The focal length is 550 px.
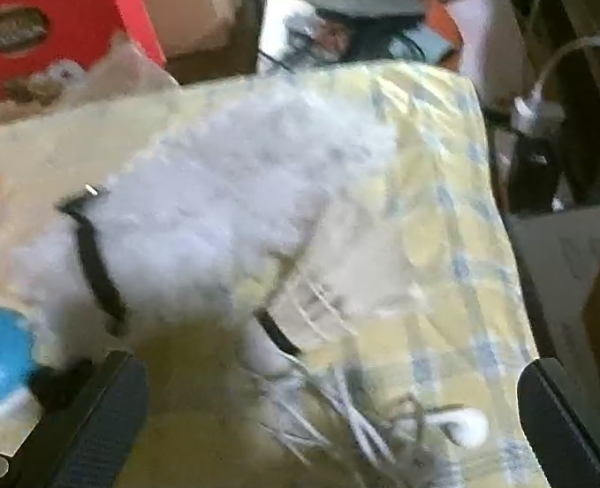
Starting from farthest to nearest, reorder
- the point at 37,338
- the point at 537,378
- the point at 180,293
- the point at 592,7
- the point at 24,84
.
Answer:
the point at 24,84, the point at 592,7, the point at 37,338, the point at 180,293, the point at 537,378

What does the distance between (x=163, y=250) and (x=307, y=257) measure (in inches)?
2.43

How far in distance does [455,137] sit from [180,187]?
0.547 ft

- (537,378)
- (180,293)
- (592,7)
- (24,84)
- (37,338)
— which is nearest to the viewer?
(537,378)

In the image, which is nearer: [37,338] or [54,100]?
[37,338]

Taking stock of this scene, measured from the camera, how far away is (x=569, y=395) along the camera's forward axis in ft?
0.286

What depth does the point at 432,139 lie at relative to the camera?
0.307m

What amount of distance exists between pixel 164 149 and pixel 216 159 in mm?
29

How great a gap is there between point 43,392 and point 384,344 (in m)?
0.154

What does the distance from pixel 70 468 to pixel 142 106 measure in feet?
1.144

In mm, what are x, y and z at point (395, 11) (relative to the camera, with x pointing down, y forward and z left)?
(-280, 607, -113)

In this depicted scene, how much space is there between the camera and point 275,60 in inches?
24.54

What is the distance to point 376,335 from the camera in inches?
9.32

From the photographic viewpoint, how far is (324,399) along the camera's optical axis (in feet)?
0.729

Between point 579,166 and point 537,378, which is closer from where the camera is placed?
point 537,378

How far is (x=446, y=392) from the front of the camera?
0.213m

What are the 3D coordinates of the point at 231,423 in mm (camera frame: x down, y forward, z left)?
(77, 222, 30)

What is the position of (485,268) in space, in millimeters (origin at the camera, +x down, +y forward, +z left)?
(12, 249, -88)

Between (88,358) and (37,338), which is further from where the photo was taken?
(37,338)

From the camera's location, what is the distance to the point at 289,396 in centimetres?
22.6

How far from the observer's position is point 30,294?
23.2 centimetres

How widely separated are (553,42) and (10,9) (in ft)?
2.256

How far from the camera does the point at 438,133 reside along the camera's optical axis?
31.2 cm
